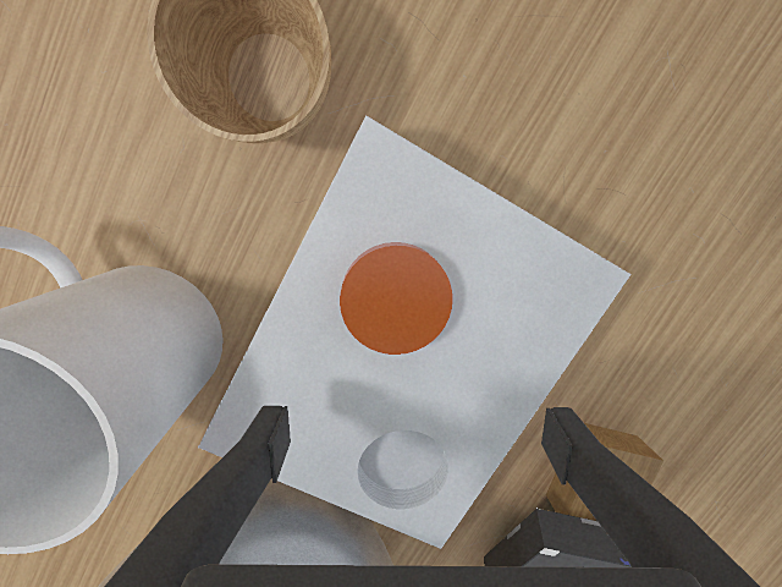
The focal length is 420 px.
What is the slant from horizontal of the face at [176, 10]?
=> 87°.
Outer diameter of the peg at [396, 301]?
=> 5 cm.
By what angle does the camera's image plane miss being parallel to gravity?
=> 75°.
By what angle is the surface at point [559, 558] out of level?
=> 23°.
